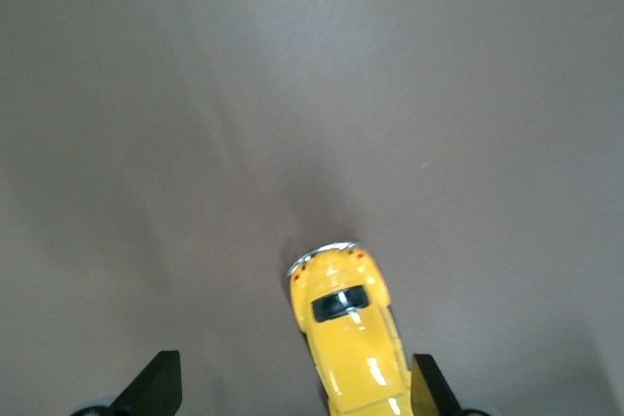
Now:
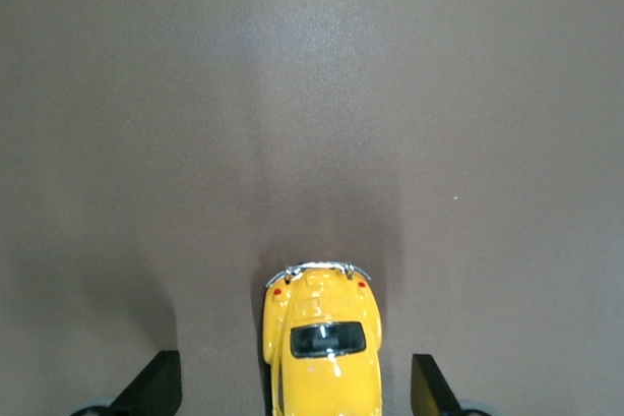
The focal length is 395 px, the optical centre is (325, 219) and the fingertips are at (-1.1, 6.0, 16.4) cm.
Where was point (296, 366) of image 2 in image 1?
[321, 328]
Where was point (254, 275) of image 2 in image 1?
[279, 271]
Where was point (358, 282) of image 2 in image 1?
[357, 254]
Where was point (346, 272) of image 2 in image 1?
[347, 248]
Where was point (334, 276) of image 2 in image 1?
[338, 254]
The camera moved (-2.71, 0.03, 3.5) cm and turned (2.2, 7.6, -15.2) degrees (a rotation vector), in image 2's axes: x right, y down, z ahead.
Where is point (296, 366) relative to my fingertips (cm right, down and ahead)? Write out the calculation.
In image 1: (321, 328)
Lens distortion: small
Without the rotation = (321, 328) rotated by (-2.2, -7.6, 15.2) degrees = (237, 334)
Disparity in x = 237 − 296 = -59 px
Pixels from centre = 237 − 325 = -88 px
Depth = (focal length × move right − pixels from centre × move ahead) ÷ disparity = (395 × (-2.71) − (-88) × 3.5) ÷ (-59) = (-1070.45 − (-308)) ÷ (-59) = -762.45 ÷ (-59) = 12.9 cm
Right of the camera = (x − centre x) × depth ÷ focal length = (296 − 325) × 12.9 ÷ 395 = -0.9 cm
Down from the camera = (y − centre y) × depth ÷ focal length = (366 − 219) × 12.9 ÷ 395 = 4.8 cm
From the fingertips = (right, down, depth) − fingertips = (-0.9, 4.8, 12.9) − (-1.1, 6.0, 16.4) = (0.2, -1.2, -3.5) cm
If I closed now, would that point be between the fingertips? maybe
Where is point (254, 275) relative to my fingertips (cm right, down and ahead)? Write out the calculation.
In image 1: (279, 271)
Lens distortion: small
Without the rotation = (279, 271) rotated by (-2.2, -7.6, 15.2) degrees = (210, 267)
Disparity in x = 210 − 254 = -44 px
Pixels from centre = 210 − 325 = -115 px
Depth = (focal length × move right − pixels from centre × move ahead) ÷ disparity = (395 × (-2.71) − (-115) × 3.5) ÷ (-44) = (-1070.45 − (-402.5)) ÷ (-44) = -667.95 ÷ (-44) = 15.2 cm
Right of the camera = (x − centre x) × depth ÷ focal length = (254 − 325) × 15.2 ÷ 395 = -2.7 cm
Down from the camera = (y − centre y) × depth ÷ focal length = (275 − 219) × 15.2 ÷ 395 = 2.2 cm
From the fingertips = (right, down, depth) − fingertips = (-2.7, 2.2, 15.2) − (-1.1, 6.0, 16.4) = (-1.6, -3.8, -1.2) cm
If I closed now, would that point be between the fingertips? no
